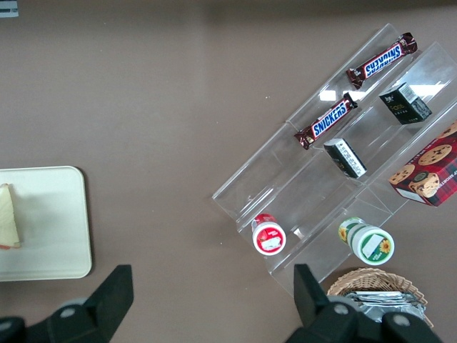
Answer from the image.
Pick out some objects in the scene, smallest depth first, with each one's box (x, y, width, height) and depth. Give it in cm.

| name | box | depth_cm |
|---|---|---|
| white bottle with green lid | [338, 217, 57, 49] | 39.4 |
| white bottle with red label | [251, 214, 35, 42] | 43.0 |
| small black box | [323, 139, 44, 40] | 45.9 |
| chocolate candy bar | [294, 93, 64, 56] | 53.9 |
| round wicker basket | [327, 268, 106, 59] | 61.3 |
| clear plastic organizer tray | [213, 24, 244, 270] | 61.9 |

